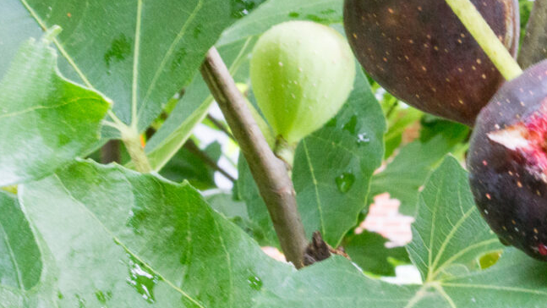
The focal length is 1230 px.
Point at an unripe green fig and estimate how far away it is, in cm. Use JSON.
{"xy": [300, 76], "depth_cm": 33.6}
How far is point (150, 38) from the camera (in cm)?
32.2
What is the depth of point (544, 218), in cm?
24.9
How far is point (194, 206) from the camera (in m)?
0.282
